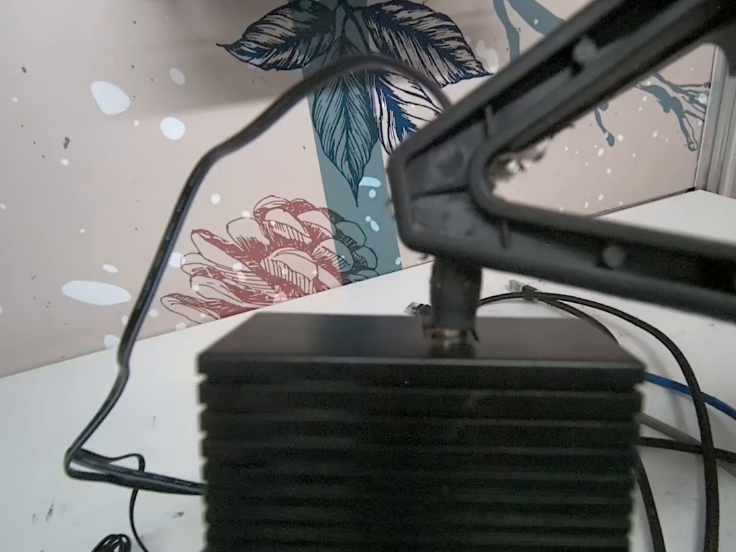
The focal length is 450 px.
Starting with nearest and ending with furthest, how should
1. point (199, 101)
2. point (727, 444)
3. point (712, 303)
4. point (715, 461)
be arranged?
point (712, 303)
point (715, 461)
point (727, 444)
point (199, 101)

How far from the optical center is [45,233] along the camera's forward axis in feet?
1.718

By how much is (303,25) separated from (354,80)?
3.09 inches

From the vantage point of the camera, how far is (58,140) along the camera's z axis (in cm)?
49.9

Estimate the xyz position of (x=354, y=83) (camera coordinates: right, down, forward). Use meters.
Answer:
(-0.013, -0.220, 0.559)

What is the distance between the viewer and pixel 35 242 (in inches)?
20.63

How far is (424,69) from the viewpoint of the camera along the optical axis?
57.4cm

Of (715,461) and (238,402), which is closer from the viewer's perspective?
(238,402)

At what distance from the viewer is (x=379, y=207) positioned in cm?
61.7

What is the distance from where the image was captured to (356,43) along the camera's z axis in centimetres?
54.5

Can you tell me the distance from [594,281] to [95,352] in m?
0.579

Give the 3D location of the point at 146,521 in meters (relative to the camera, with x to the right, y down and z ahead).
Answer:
(-0.148, 0.155, 0.322)

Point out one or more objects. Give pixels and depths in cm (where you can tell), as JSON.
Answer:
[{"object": "plug", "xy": [454, 311], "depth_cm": 7.1}, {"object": "switch", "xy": [418, 475]}]

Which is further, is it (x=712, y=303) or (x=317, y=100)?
(x=317, y=100)

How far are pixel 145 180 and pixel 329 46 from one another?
0.253 metres

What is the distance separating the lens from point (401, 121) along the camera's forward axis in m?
0.590

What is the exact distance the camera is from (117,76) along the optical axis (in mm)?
495

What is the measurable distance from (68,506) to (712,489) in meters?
0.428
